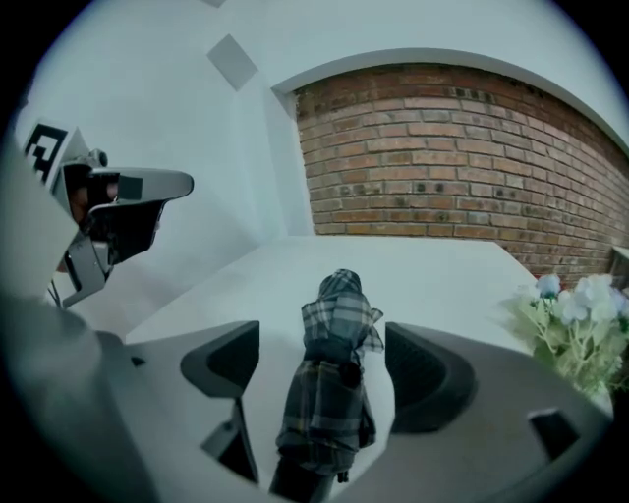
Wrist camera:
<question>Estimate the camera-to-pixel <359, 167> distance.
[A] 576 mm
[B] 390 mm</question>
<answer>[A] 576 mm</answer>
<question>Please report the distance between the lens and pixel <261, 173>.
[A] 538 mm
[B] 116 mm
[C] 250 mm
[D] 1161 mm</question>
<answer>[A] 538 mm</answer>
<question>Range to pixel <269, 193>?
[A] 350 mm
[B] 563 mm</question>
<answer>[B] 563 mm</answer>
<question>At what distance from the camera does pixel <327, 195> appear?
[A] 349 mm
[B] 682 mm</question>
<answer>[B] 682 mm</answer>
